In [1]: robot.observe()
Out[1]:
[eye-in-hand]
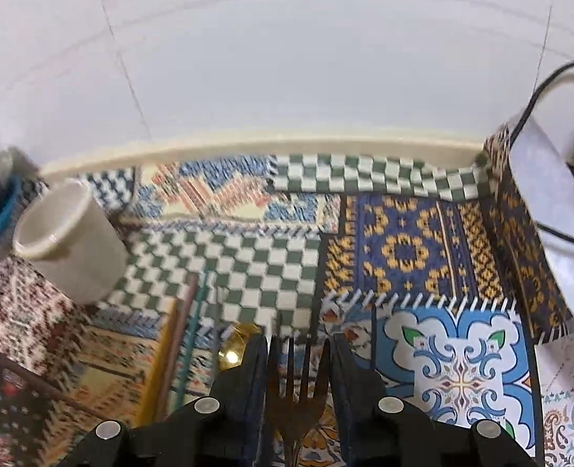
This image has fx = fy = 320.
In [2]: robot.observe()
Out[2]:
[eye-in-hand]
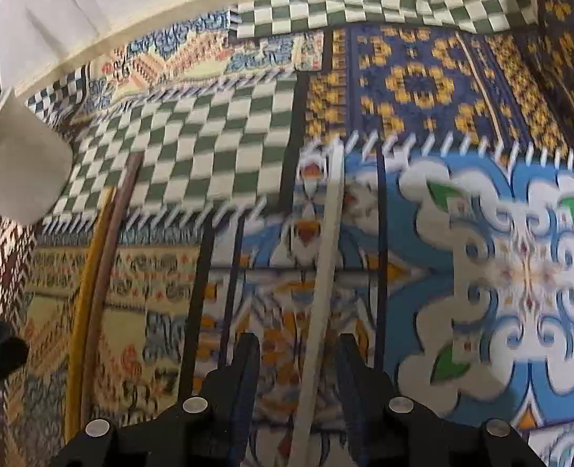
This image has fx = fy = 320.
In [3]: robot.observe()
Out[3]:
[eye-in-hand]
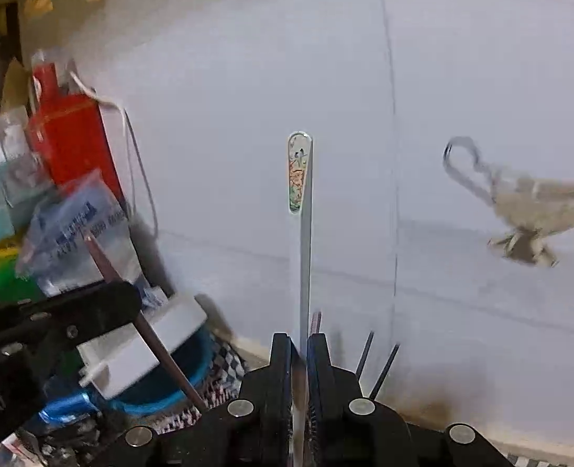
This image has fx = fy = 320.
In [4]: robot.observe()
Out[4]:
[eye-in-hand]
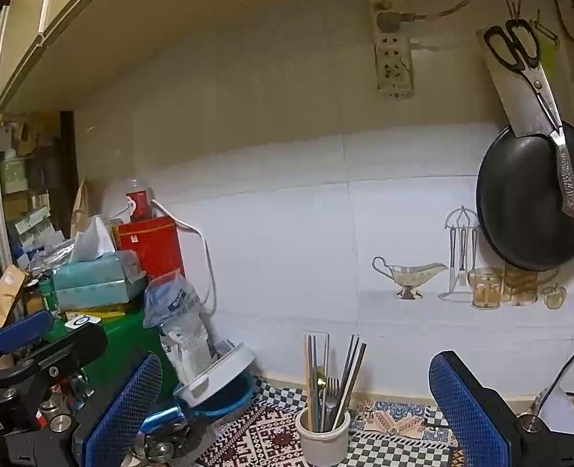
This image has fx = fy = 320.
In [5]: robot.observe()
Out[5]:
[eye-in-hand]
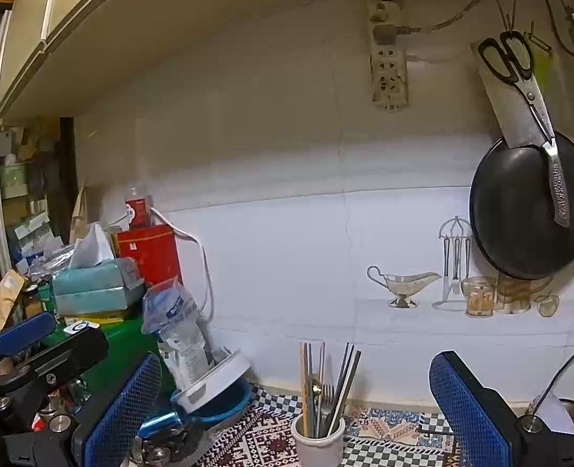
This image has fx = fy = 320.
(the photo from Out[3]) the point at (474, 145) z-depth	17.4 centimeters.
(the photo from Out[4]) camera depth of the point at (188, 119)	67.2 centimeters.
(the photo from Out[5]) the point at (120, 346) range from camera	55.7 centimeters.
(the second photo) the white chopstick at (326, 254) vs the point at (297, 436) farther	The white chopstick at (326, 254).
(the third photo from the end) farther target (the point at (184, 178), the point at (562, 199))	The point at (184, 178).
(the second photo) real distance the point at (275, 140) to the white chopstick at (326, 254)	7.4 centimeters.
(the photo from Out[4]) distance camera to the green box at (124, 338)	55.8 centimeters.
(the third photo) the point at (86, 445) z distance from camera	29.1 centimeters.
